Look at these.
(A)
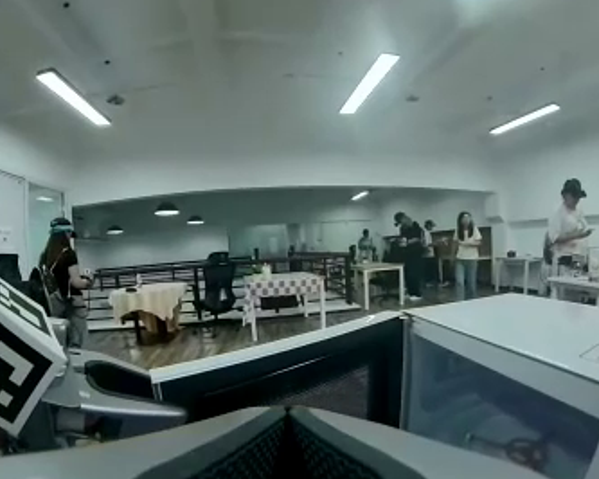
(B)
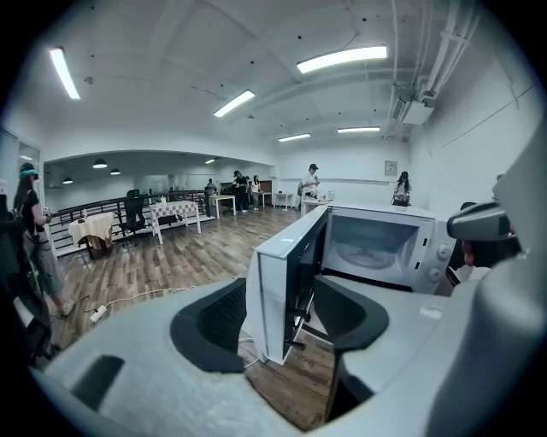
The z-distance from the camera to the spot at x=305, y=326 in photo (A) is 3.8 meters.
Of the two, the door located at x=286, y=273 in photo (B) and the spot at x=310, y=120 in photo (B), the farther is the spot at x=310, y=120 in photo (B).
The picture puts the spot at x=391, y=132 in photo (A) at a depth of 4.6 meters.
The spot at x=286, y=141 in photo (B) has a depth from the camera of 5.5 meters.
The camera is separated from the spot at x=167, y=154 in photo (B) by 3.5 meters.
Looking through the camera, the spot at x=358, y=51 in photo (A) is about 3.2 meters away.
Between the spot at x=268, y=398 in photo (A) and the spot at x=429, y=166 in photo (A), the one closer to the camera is the spot at x=268, y=398 in photo (A).
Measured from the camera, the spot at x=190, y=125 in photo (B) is 2.8 meters away.
